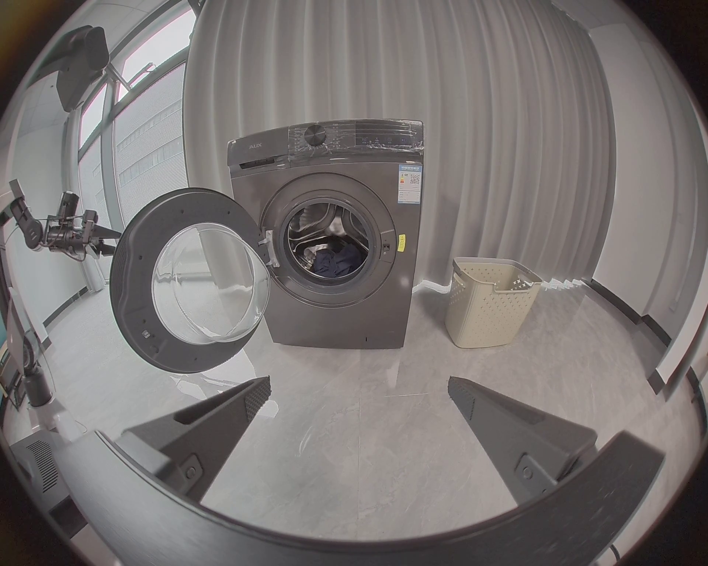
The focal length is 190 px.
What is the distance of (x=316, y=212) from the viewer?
2.507 feet

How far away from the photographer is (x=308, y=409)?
57.2 centimetres

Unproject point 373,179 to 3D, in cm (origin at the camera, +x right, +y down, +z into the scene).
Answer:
(5.1, -28.6, 49.5)

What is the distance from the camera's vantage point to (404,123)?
0.42m

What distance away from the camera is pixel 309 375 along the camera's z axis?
0.70m

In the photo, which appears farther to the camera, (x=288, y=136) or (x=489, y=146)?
(x=489, y=146)

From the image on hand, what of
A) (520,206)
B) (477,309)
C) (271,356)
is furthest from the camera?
(520,206)

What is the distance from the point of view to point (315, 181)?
509 mm

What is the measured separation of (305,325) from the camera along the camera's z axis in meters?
0.76

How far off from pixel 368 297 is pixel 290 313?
321mm

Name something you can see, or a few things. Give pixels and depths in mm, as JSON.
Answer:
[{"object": "drum", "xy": [335, 259], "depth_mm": 767}]

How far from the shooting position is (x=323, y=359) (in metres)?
0.77

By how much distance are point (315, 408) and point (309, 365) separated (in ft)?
0.64

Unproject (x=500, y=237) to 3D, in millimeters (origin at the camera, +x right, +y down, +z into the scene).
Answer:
(980, -303, 1086)

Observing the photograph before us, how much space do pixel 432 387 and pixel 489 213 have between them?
1.07 meters

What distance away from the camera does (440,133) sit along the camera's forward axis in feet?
2.82

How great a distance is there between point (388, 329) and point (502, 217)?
107.1 cm

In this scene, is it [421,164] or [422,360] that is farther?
[422,360]
